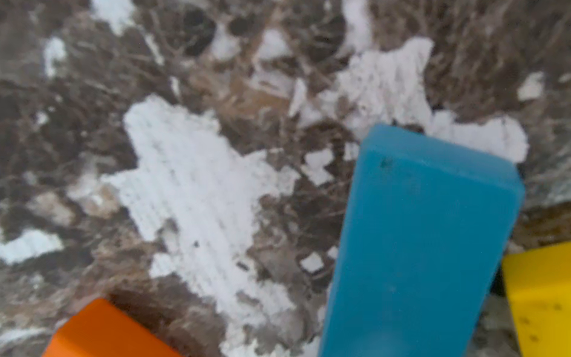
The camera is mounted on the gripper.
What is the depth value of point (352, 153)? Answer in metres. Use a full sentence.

From the lens, point (352, 153) is about 0.084 metres away.

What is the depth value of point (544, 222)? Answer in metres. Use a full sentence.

From the lens, point (544, 222) is about 0.073 metres away.

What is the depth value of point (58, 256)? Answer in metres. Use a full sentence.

From the lens, point (58, 256) is about 0.122 metres away.

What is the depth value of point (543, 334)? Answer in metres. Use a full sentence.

From the lens, point (543, 334) is about 0.064 metres away.

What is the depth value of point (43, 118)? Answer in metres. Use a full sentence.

From the lens, point (43, 118) is about 0.108 metres away.

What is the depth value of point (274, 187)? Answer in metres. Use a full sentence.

From the lens, point (274, 187) is about 0.093 metres away.

